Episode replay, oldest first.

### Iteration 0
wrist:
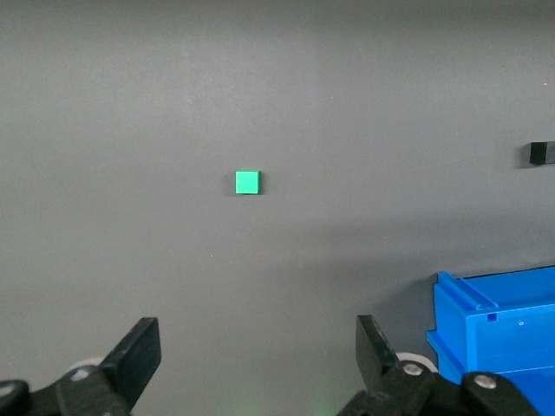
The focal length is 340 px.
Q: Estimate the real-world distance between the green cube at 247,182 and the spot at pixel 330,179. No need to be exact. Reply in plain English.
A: The estimated distance from the spot at pixel 330,179 to the green cube at 247,182 is 14 centimeters.
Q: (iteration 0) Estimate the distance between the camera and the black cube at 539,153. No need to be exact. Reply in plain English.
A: Looking through the camera, the black cube at 539,153 is about 54 centimeters away.
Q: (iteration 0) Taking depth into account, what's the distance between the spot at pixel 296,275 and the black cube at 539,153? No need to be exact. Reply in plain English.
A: distance from the spot at pixel 296,275 to the black cube at 539,153 is roughly 45 centimeters

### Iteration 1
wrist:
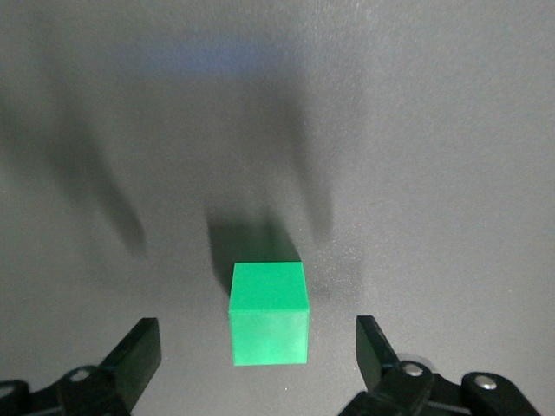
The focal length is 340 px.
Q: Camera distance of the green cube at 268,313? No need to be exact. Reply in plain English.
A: The depth of the green cube at 268,313 is 14 centimeters.
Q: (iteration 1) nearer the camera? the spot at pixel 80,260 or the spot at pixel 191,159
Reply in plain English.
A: Measured from the camera, the closer of the spot at pixel 80,260 and the spot at pixel 191,159 is the spot at pixel 191,159.

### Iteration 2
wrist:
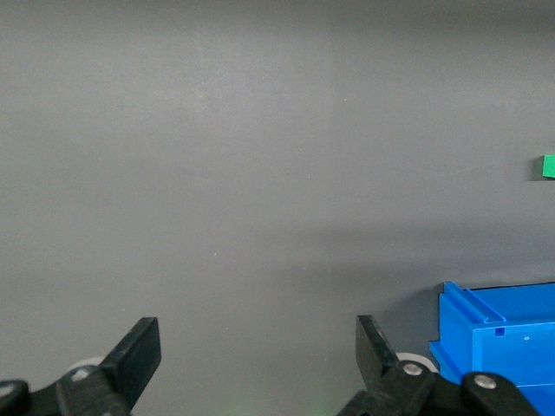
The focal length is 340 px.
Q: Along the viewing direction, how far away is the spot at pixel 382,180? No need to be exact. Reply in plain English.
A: The distance from the camera to the spot at pixel 382,180 is 56 centimeters.
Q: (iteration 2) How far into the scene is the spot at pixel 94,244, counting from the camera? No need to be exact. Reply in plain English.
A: The estimated depth of the spot at pixel 94,244 from the camera is 59 centimeters.
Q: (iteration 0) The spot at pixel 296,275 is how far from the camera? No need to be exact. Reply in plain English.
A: The photo places the spot at pixel 296,275 at a depth of 60 centimeters.
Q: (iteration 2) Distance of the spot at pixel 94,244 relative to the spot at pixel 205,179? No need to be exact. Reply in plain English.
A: As the crow flies, the spot at pixel 205,179 to the spot at pixel 94,244 is 24 centimeters.
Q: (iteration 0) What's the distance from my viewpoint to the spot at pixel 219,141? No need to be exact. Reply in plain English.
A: The spot at pixel 219,141 sits 56 centimeters from the camera.
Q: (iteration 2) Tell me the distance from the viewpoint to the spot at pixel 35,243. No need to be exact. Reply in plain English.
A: The distance between the lens and the spot at pixel 35,243 is 59 centimeters.
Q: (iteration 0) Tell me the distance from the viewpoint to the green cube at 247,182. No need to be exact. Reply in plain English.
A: The camera sees the green cube at 247,182 at a depth of 55 centimeters.
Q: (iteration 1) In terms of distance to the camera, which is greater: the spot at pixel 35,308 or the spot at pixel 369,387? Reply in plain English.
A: Of the spot at pixel 35,308 and the spot at pixel 369,387, the one with the larger depth is the spot at pixel 35,308.
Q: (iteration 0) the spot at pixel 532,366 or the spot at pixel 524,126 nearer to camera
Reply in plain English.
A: Comparing the spot at pixel 532,366 with the spot at pixel 524,126, the nearer to the camera is the spot at pixel 524,126.
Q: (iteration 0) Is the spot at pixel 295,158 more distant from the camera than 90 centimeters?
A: no
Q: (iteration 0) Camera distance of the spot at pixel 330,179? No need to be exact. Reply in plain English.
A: Along the camera's viewing axis, the spot at pixel 330,179 is 57 centimeters out.
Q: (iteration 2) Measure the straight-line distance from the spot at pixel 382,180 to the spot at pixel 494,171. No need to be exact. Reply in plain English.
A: The direct distance between the spot at pixel 382,180 and the spot at pixel 494,171 works out to 18 centimeters.
